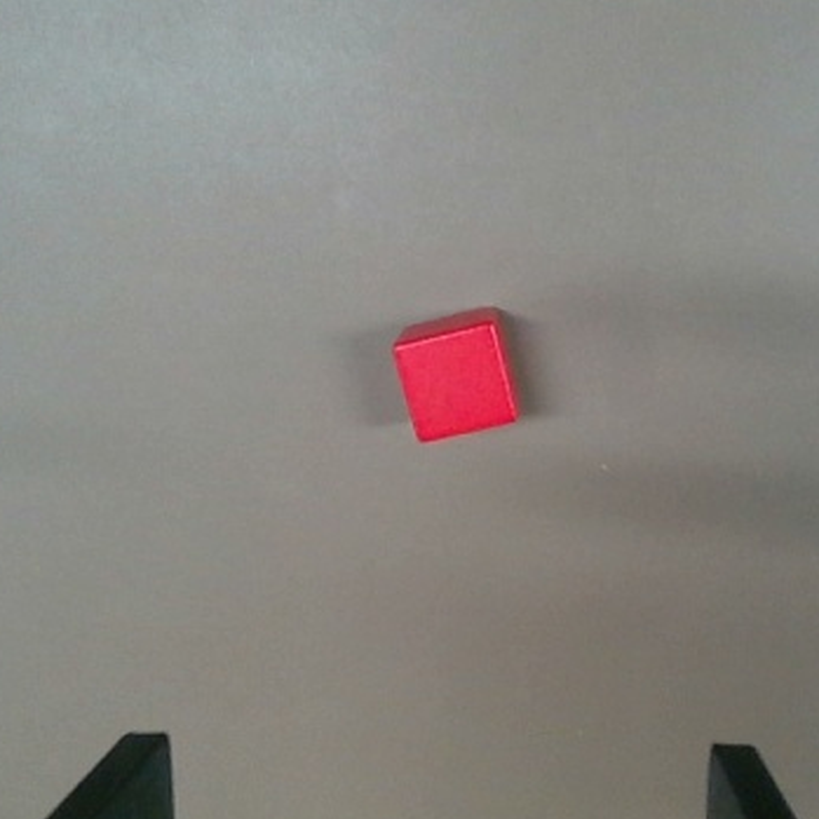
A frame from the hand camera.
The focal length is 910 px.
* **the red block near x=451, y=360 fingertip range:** 11.0in
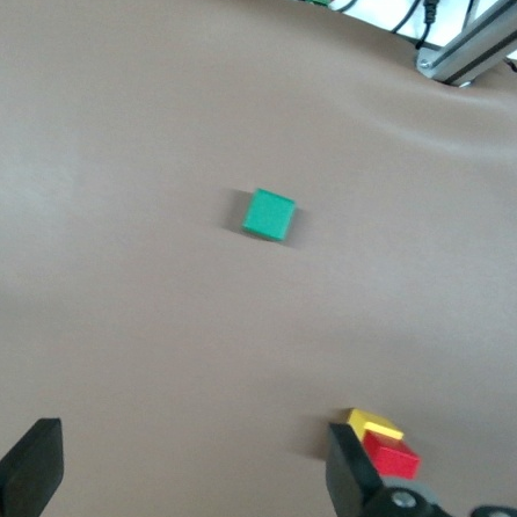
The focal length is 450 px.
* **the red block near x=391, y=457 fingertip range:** 16.4in
